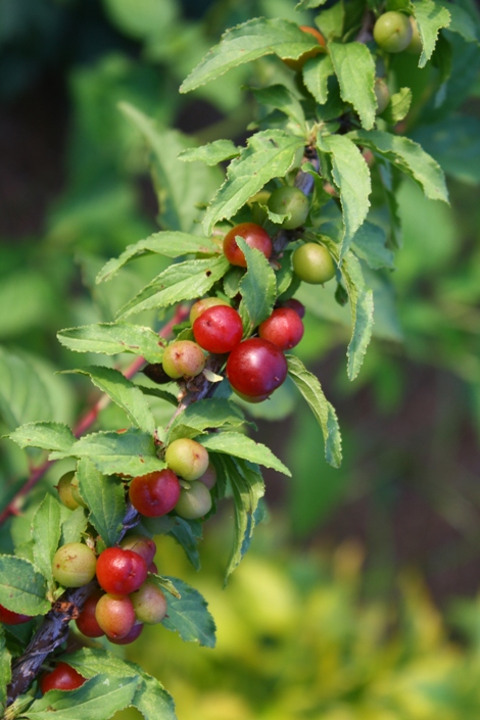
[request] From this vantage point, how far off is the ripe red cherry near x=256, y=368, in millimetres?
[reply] 257
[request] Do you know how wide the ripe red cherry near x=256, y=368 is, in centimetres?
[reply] 1.4
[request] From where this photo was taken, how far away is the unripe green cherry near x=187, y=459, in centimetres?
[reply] 25.5
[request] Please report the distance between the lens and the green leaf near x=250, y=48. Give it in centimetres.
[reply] 28.4
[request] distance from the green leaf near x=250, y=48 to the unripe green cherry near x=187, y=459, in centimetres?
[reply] 10.4
